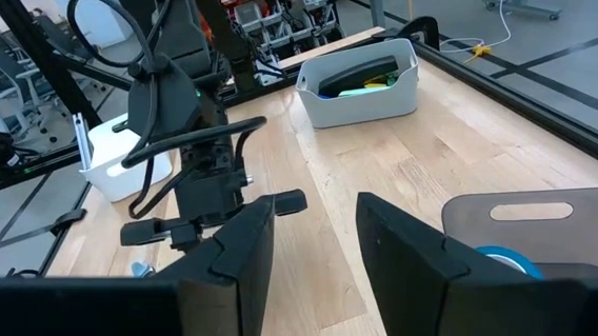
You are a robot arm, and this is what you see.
**Question:** Not the length, the width: how wide is the grey bin at (x=391, y=102)?
**Answer:** roughly 18.2 cm

**Question:** what is distance of the grey bin at (x=391, y=102) to the camera
**Answer:** Maybe 53.8 cm.

